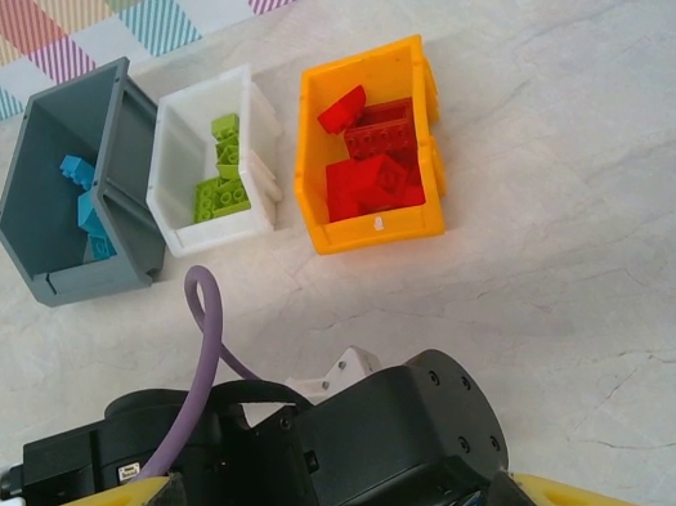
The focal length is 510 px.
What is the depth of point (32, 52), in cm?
73.9
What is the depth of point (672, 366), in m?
0.356
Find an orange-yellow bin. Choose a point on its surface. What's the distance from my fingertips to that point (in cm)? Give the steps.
Where the fingertips would meet: at (335, 501), depth ≈ 9.3 cm
Orange-yellow bin: at (392, 71), depth ≈ 47.7 cm
Ahead = object depth - fingertip depth = 47.7 - 9.3 = 38.4 cm
Right of the fingertips ≈ 6.0 cm
Down from the fingertips ≈ -26.2 cm
Total distance = sqrt(ahead^2 + right^2 + down^2) = sqrt(38.4^2 + 6.0^2 + (-26.2)^2) = 46.9 cm
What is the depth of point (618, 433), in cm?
35.5
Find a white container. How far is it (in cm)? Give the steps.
Pixel: (183, 161)
Edges: (150, 179), (276, 142)
Apparent size = sqrt((276 - 150)^2 + (179 - 142)^2) = 131 px
Actual size ≈ 14.2 cm
Distance from the camera = focal length * actual size / apparent size = 510 * 14.2 / 131 = 55.3 cm
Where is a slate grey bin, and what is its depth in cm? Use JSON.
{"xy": [115, 142], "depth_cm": 53.1}
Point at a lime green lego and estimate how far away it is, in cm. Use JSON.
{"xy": [223, 128], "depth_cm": 58.0}
